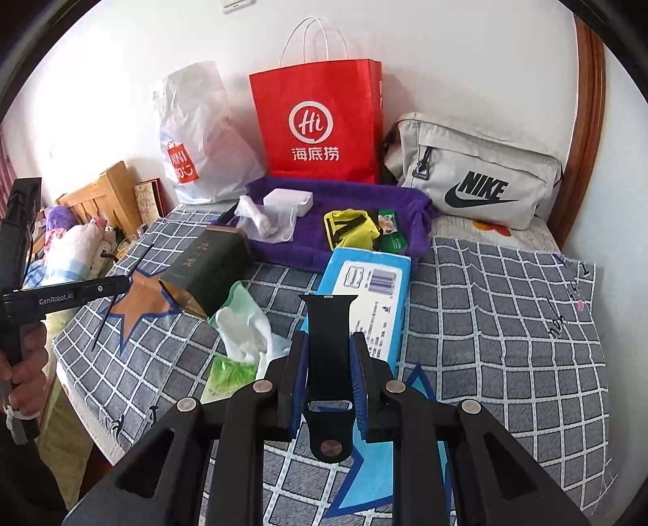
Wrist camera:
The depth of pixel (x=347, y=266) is 0.266 meters.
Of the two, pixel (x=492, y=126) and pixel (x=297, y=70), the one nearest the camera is pixel (x=297, y=70).
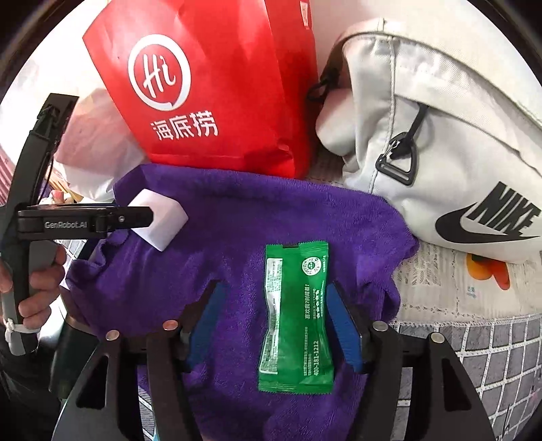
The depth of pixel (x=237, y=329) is 0.151 meters.
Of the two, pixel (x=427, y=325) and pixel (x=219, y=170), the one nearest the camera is pixel (x=427, y=325).
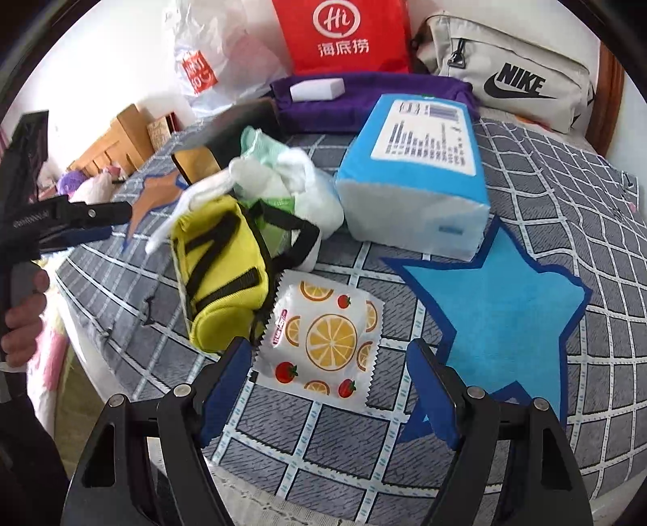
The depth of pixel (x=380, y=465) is 0.097 meters.
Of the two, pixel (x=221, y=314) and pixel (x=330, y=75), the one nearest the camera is pixel (x=221, y=314).
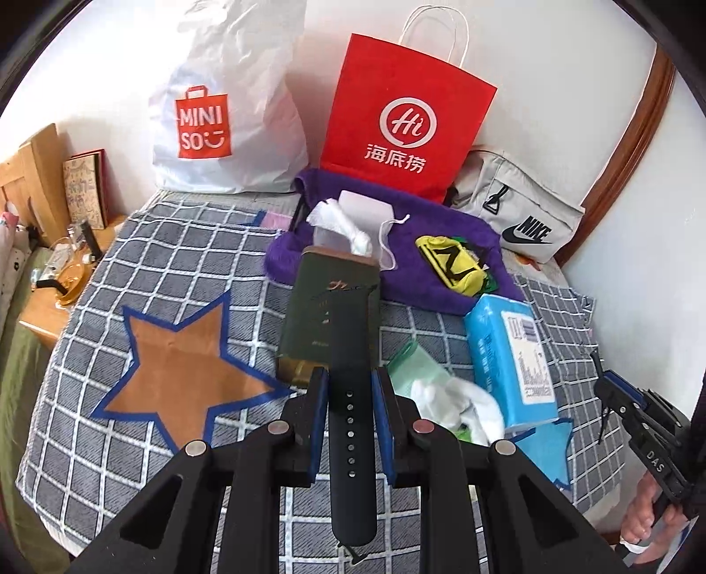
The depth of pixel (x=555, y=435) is 0.260 meters.
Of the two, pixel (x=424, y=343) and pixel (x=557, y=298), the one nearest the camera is pixel (x=424, y=343).
